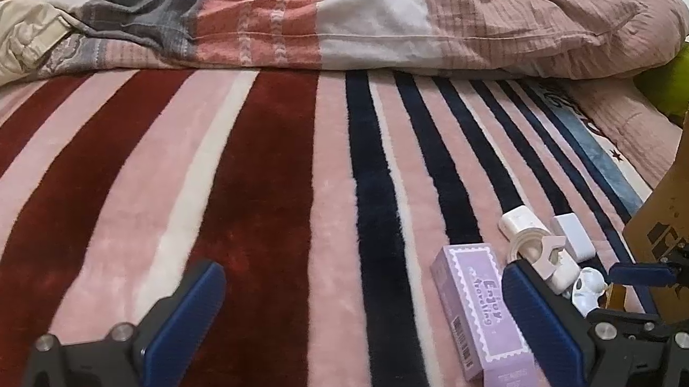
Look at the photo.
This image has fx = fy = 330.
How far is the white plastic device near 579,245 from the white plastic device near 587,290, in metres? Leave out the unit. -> 0.059
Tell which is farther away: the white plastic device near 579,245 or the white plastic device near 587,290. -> white plastic device near 579,245
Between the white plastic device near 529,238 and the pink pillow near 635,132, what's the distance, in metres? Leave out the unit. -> 0.437
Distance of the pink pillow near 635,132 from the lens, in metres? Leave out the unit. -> 0.441
